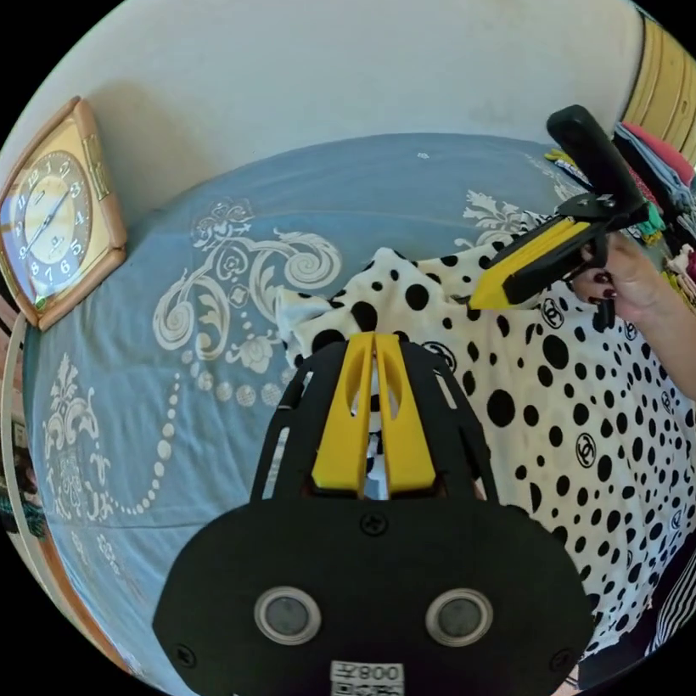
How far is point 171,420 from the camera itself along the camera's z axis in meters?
0.240

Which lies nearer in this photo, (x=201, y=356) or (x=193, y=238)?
(x=201, y=356)

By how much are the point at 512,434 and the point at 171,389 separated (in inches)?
16.03

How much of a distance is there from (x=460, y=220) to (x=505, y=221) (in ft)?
0.334

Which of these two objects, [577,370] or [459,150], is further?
[459,150]

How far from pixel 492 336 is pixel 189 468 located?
15.12 inches

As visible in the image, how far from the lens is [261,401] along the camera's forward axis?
0.806 feet

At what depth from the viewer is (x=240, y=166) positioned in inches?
18.00

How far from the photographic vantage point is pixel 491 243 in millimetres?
310

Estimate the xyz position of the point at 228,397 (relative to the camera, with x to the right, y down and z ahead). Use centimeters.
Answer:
(-13.5, 5.5, 24.9)

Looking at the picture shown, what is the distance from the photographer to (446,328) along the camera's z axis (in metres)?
0.249

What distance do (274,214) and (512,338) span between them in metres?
0.412

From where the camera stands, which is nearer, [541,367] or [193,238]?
[541,367]

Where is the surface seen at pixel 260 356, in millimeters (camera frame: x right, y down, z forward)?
(-102, 9, 267)

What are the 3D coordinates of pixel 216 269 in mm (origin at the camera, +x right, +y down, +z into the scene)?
(-204, -118, 324)

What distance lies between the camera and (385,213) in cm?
34.7

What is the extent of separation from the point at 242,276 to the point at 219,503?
28.8 centimetres

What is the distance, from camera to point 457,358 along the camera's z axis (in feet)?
0.787

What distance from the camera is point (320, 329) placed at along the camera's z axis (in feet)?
0.737

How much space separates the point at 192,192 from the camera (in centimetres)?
43.5

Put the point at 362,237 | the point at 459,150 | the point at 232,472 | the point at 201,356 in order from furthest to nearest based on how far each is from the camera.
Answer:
the point at 459,150
the point at 362,237
the point at 201,356
the point at 232,472

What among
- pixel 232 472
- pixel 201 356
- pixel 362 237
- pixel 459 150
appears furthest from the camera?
pixel 459 150

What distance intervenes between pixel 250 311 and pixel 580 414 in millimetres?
450
